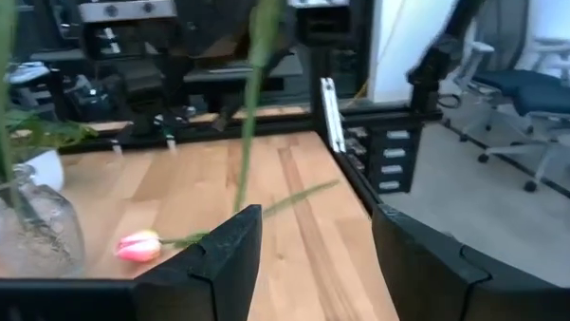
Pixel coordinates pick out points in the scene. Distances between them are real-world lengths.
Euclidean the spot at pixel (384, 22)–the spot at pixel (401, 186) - 2.72 m
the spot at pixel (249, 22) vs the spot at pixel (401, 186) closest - The spot at pixel (249, 22)
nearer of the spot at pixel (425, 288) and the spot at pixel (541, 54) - The spot at pixel (425, 288)
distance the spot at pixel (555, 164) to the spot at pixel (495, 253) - 1.22 m
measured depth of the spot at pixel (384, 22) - 2.98 m
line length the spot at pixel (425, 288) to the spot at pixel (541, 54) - 3.29 m
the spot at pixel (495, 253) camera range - 1.50 m
